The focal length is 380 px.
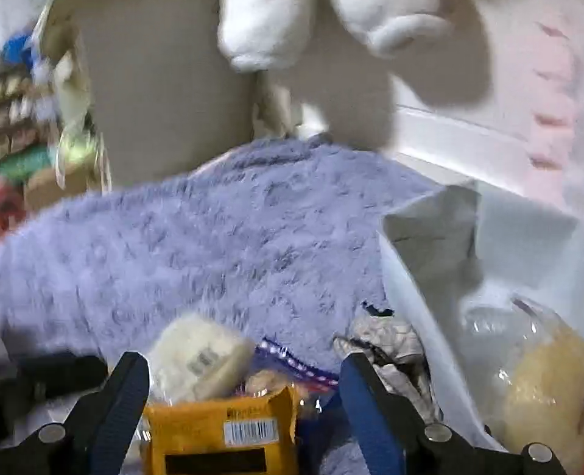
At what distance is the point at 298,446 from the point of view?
20.9 cm

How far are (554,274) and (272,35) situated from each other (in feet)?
1.44

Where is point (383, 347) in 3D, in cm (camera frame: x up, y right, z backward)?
(-6.7, 5.9, -22.3)

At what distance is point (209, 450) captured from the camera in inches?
7.50

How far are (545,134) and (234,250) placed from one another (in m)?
0.38

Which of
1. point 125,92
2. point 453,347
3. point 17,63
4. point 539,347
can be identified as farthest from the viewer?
point 17,63

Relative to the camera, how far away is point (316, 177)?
1.777ft

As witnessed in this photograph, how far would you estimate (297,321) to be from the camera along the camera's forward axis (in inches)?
12.79

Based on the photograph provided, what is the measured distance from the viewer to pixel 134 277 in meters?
0.39

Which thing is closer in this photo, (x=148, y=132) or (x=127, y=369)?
(x=127, y=369)

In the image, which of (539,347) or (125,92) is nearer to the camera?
(539,347)

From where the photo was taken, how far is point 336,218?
0.46m

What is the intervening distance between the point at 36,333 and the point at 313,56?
2.017 feet

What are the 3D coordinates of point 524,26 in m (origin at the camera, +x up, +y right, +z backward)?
(0.257, 0.290, -0.336)

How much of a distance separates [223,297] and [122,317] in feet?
0.34

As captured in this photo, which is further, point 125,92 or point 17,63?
point 17,63

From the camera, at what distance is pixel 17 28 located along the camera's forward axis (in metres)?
1.57

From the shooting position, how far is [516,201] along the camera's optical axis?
0.909 ft

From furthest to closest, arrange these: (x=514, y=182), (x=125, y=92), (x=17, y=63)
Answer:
(x=17, y=63) → (x=125, y=92) → (x=514, y=182)

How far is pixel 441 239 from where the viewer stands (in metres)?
0.31

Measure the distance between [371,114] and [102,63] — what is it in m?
0.48

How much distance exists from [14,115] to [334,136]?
7.087 feet

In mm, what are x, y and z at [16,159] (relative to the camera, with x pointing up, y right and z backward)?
(533, -1707, -1860)
